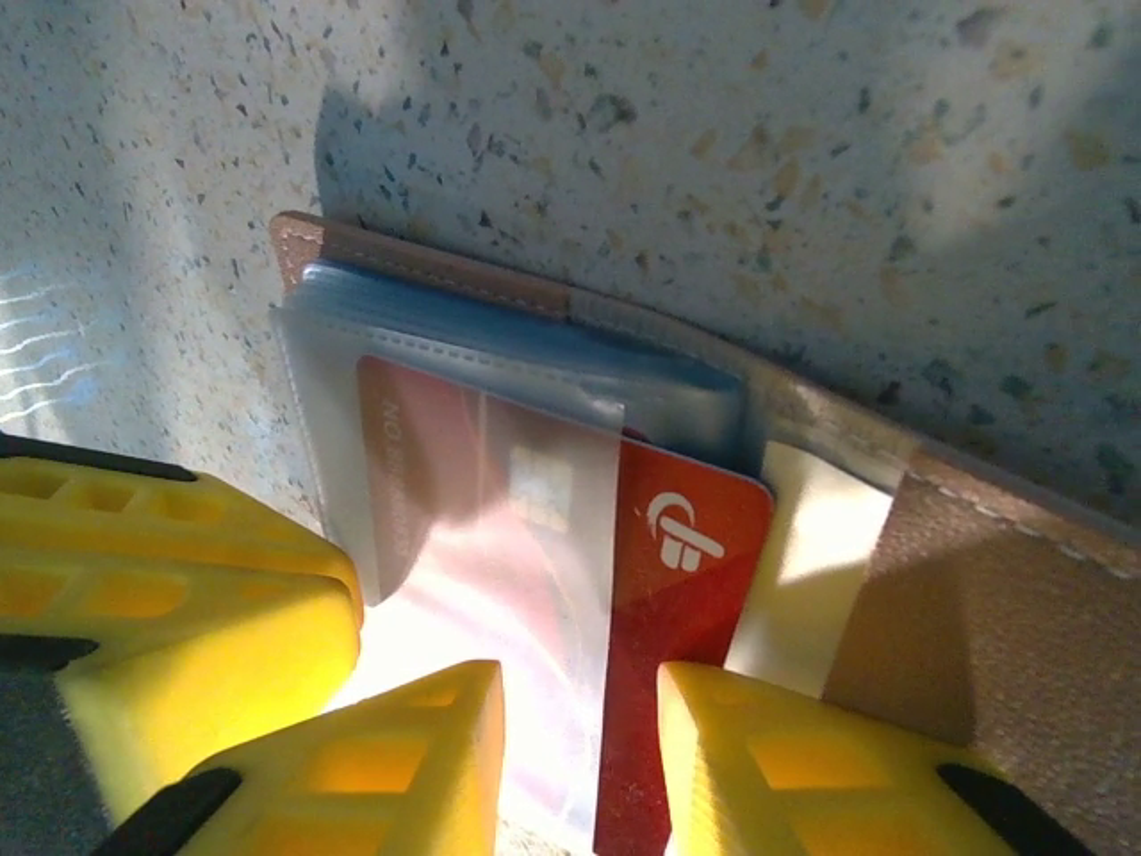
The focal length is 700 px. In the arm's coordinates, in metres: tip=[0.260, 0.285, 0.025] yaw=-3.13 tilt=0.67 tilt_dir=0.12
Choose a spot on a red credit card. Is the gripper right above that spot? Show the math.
Red credit card: at (687, 571)
Where the gripper would land: (605, 671)
Offset right in the picture ≈ 0.010 m
Offset up in the picture ≈ 0.022 m
Picture right, in the arm's axes = (cos(yaw), sin(yaw)) = (cos(-3.13), sin(-3.13)) = (-1.000, -0.012)
Picture up, in the arm's axes = (-sin(yaw), cos(yaw)) = (0.012, -1.000)
Move = offset right · picture right + offset up · picture up = 0.010 · (-1.000, -0.012) + 0.022 · (0.012, -1.000) = (-0.010, -0.022) m
New position = tip + move = (0.260, 0.285) + (-0.010, -0.022) = (0.250, 0.263) m
Distance to move = √((-0.010)² + (-0.022)²) = 0.024 m
Lined up (within 0.02 m)? 0.024 ≥ 0.02, so no
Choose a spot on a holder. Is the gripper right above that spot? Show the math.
Holder: at (927, 609)
Where the gripper would land: (605, 671)
Offset right in the picture ≈ 0.034 m
Offset up in the picture ≈ 0.028 m
Picture right, in the arm's axes = (cos(yaw), sin(yaw)) = (cos(-3.13), sin(-3.13)) = (-1.000, -0.012)
Picture up, in the arm's axes = (-sin(yaw), cos(yaw)) = (0.012, -1.000)
Move = offset right · picture right + offset up · picture up = 0.034 · (-1.000, -0.012) + 0.028 · (0.012, -1.000) = (-0.034, -0.028) m
New position = tip + move = (0.260, 0.285) + (-0.034, -0.028) = (0.226, 0.257) m
Distance to move = √((-0.034)² + (-0.028)²) = 0.044 m
Lined up (within 0.02 m)? 0.044 ≥ 0.02, so no
